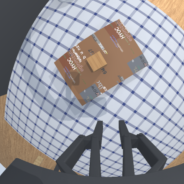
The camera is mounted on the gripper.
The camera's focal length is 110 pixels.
quick check: the book at (114, 54) left or right of the tool tip -> For the book at (114, 54), it's right.
quick check: the block at (96, 61) left or right of the tool tip -> For the block at (96, 61), it's left.
Teleop check — nudging the hand 0.2 m forward, would it still be short of the block at (96, 61)? -> No
